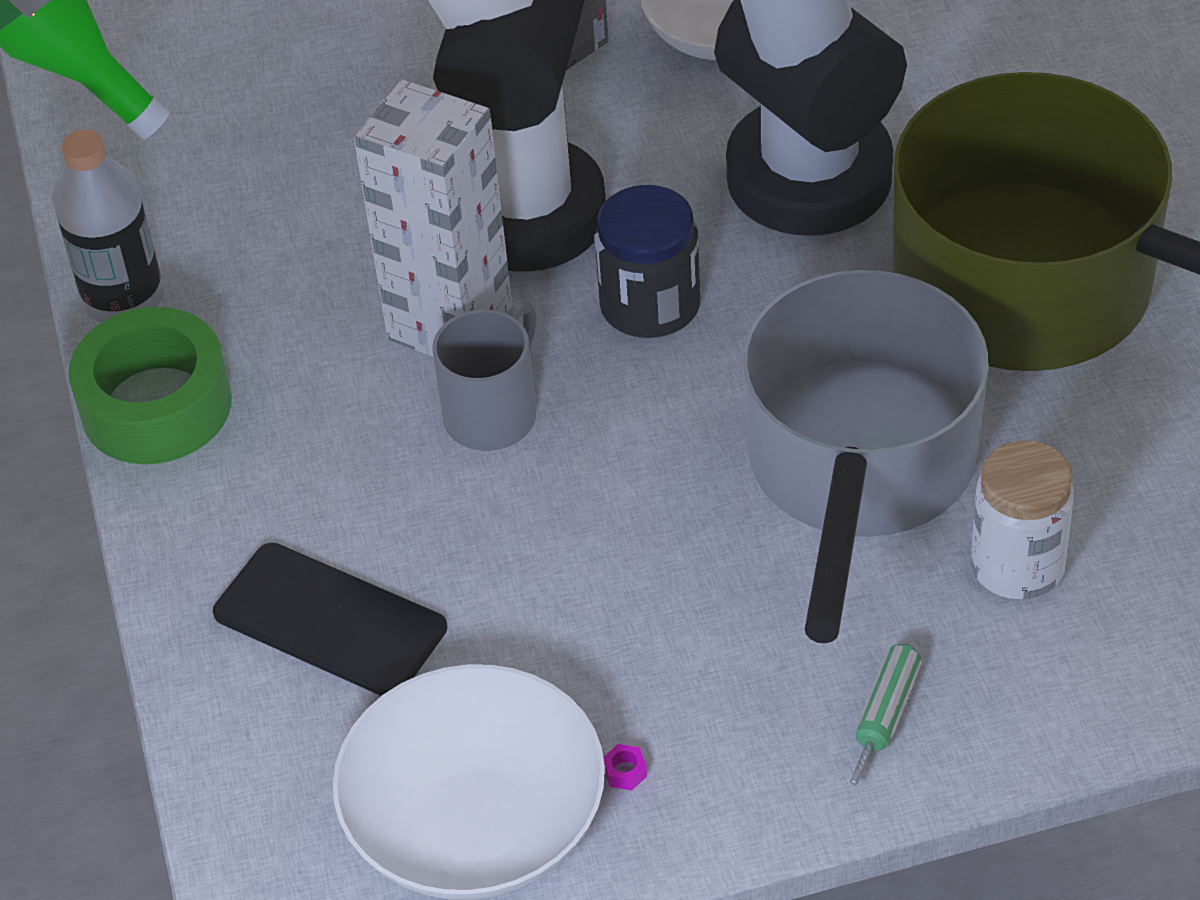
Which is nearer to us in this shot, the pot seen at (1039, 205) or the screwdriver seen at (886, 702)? the screwdriver
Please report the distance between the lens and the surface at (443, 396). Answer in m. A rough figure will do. 2.0 m
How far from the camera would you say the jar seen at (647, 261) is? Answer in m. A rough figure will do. 2.0 m
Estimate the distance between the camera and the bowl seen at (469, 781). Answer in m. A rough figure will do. 1.8 m
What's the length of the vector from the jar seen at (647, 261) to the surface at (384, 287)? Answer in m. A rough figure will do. 0.2 m
